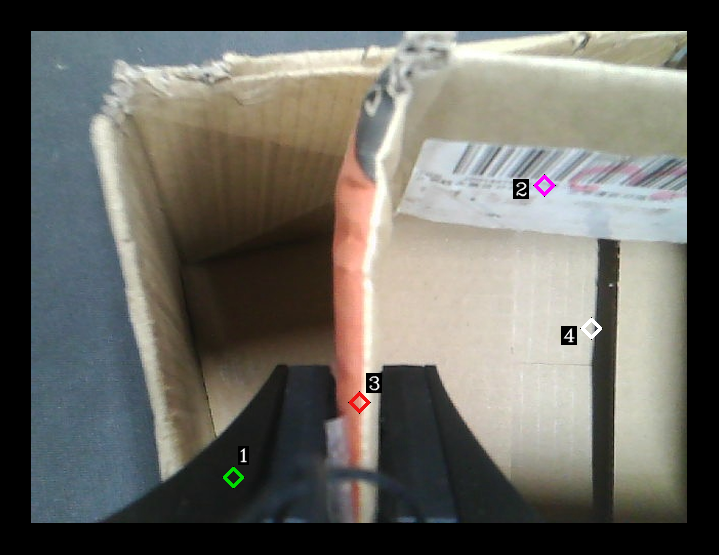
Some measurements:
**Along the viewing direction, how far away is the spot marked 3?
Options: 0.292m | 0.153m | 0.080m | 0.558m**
0.080m

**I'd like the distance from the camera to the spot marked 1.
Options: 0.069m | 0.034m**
0.069m

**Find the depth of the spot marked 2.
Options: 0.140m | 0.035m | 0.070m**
0.140m

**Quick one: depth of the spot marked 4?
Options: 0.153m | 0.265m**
0.265m

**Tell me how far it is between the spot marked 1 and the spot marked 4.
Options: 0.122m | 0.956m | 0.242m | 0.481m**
0.242m

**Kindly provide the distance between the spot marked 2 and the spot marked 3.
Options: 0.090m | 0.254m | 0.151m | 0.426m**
0.090m

